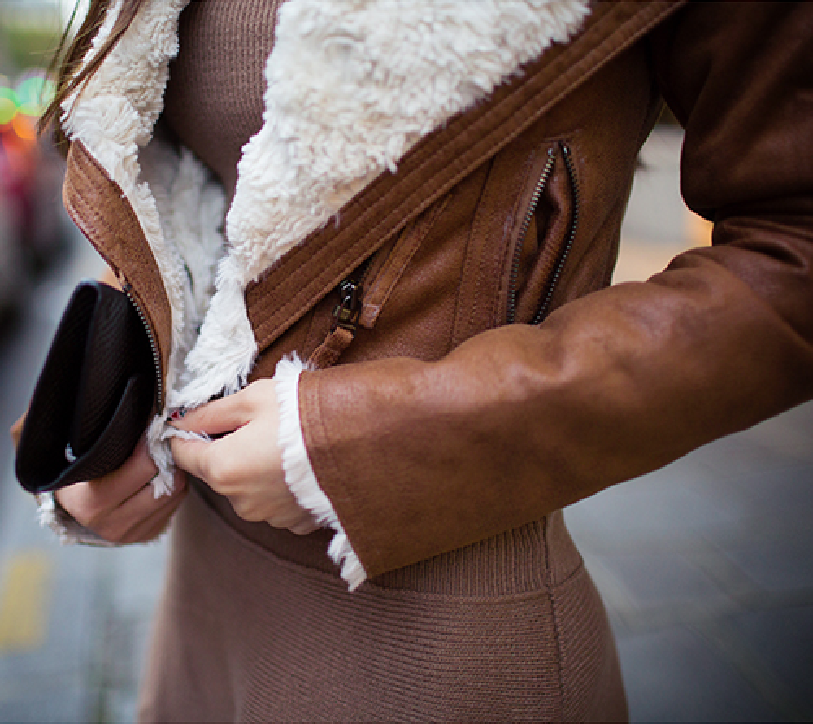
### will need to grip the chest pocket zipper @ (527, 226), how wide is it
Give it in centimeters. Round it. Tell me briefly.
Somewhere near 3 cm.

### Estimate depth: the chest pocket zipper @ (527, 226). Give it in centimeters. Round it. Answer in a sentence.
The chest pocket zipper @ (527, 226) sits about 43 cm away.

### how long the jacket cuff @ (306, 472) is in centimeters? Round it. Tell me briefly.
Somewhere around 14 cm.

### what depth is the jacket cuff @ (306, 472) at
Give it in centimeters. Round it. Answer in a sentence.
The depth is 40 cm.

